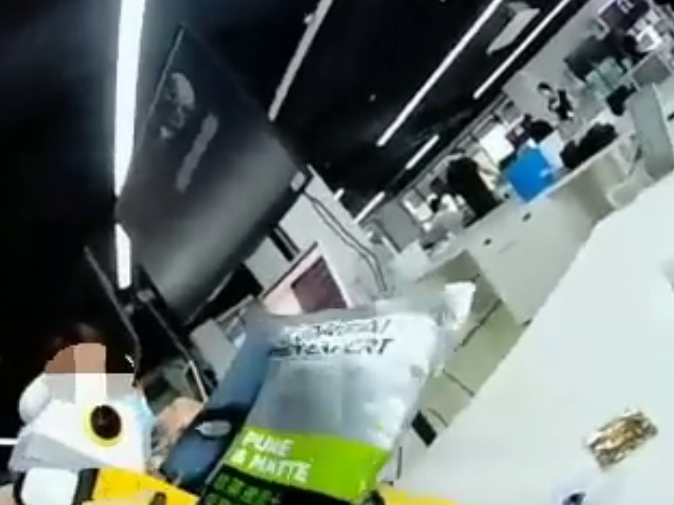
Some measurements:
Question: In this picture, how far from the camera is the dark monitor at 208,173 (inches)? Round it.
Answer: 31

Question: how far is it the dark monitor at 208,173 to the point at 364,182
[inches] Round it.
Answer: 200

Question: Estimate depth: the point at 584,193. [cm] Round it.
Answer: 258

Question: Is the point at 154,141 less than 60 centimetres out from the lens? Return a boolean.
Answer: false

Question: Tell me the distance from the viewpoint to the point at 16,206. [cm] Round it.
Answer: 255

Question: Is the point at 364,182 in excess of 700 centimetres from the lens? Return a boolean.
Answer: false

